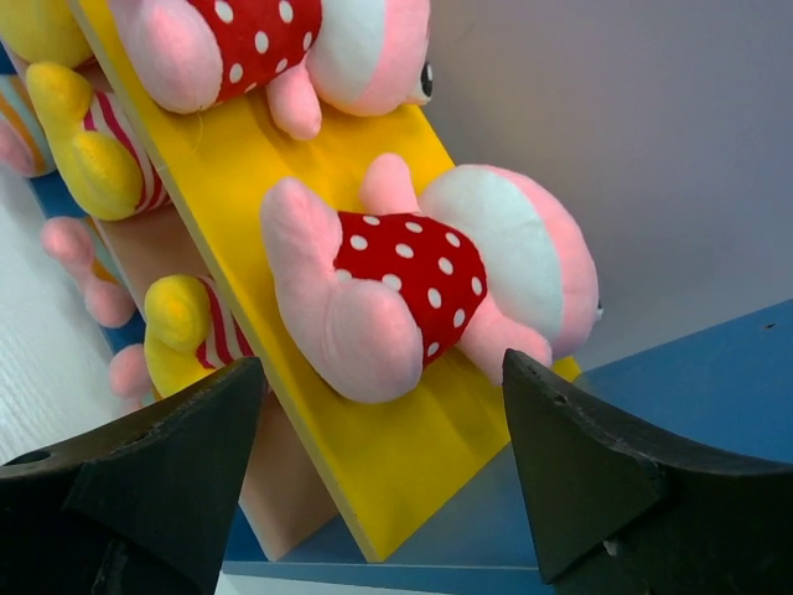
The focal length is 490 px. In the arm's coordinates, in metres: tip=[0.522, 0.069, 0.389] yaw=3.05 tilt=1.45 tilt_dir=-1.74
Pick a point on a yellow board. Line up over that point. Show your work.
Yellow board: at (392, 461)
Going straight down, the gripper lands at: (272, 435)
Offset right in the image ≈ 0.062 m
Offset up in the image ≈ -0.003 m
Image right, in the arm's axes = (cos(yaw), sin(yaw)) = (cos(3.05), sin(3.05)) = (-0.996, 0.091)
Image up, in the arm's axes = (-sin(yaw), cos(yaw)) = (-0.091, -0.996)
Move = offset right × image right + offset up × image up = 0.062 × (-0.996, 0.091) + (-0.003) × (-0.091, -0.996) = (-0.061, 0.009) m
New position = tip + move = (0.522, 0.069) + (-0.061, 0.009) = (0.461, 0.078) m
Distance to move = √((-0.061)² + 0.009²) = 0.062 m
Lined up already (within 0.02 m)? 0.062 ≥ 0.02, so no
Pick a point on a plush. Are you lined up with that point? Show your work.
Plush: at (477, 265)
Going straight down, the gripper lands at: (272, 435)
Offset right in the image ≈ 0.063 m
Offset up in the image ≈ 0.074 m
Image right, in the arm's axes = (cos(yaw), sin(yaw)) = (cos(3.05), sin(3.05)) = (-0.996, 0.091)
Image up, in the arm's axes = (-sin(yaw), cos(yaw)) = (-0.091, -0.996)
Move = offset right × image right + offset up × image up = 0.063 × (-0.996, 0.091) + 0.074 × (-0.091, -0.996) = (-0.069, -0.068) m
New position = tip + move = (0.522, 0.069) + (-0.069, -0.068) = (0.453, 0.001) m
Distance to move = √((-0.069)² + (-0.068)²) = 0.097 m
Lined up (within 0.02 m)? 0.097 ≥ 0.02, so no
